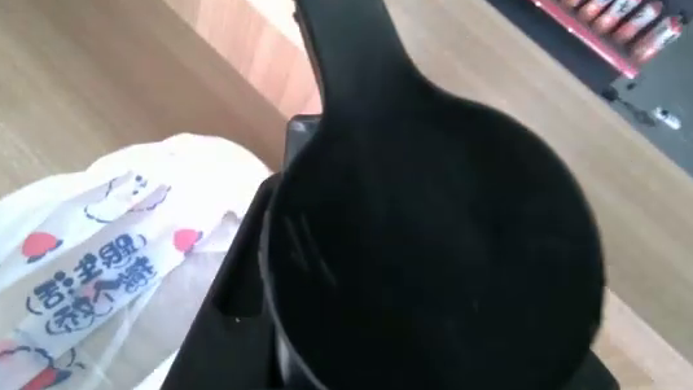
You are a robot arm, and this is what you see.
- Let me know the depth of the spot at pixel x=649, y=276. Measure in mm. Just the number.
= 263
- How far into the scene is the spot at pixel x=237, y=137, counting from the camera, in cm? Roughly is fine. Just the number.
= 50
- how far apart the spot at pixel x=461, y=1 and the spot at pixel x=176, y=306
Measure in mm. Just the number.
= 359
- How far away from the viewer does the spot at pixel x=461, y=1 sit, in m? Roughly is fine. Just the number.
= 0.34
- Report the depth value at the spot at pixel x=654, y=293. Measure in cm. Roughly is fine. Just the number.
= 26
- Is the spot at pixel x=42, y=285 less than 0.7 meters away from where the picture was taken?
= yes
